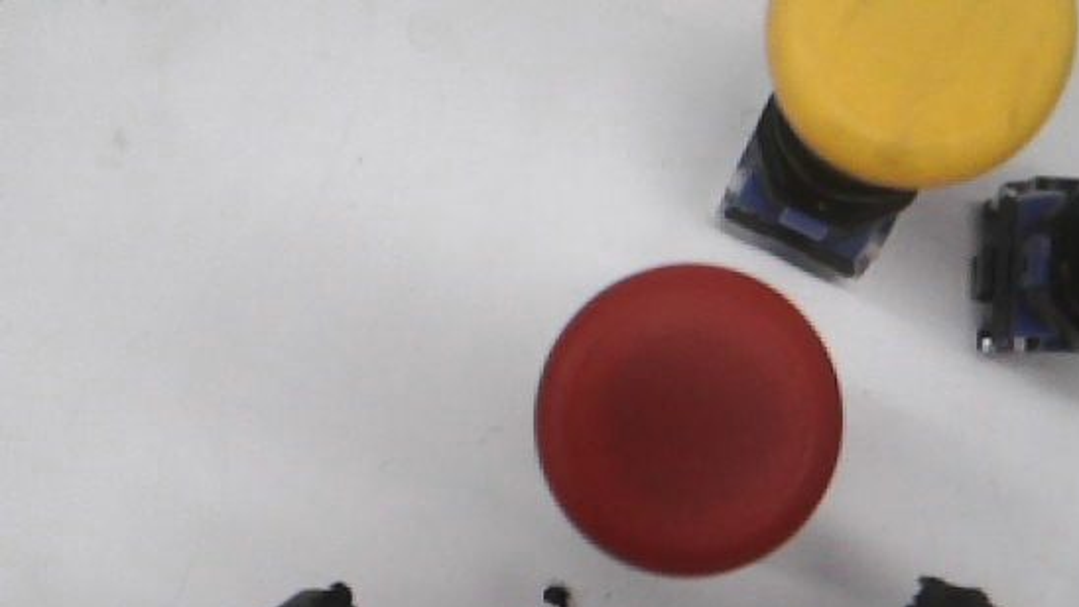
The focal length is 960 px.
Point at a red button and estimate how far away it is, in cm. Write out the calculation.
Pixel: (690, 414)
Opposite edges: (620, 557), (757, 282)
Size in pixels = √((757 - 620)² + (557 - 282)²) = 307 px
True size ≈ 3.8 cm
Depth = focal length · true size / size in pixels = 960 · 3.8 / 307 = 11.9 cm
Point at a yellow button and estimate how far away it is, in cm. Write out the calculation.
Pixel: (912, 93)
Opposite edges: (776, 94), (1058, 94)
Size in pixels = 1058 - 776 = 282 px
True size ≈ 3.4 cm
Depth = focal length · true size / size in pixels = 960 · 3.4 / 282 = 11.6 cm
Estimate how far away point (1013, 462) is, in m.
0.194
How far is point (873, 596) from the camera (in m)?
0.194
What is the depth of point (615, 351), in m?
0.119
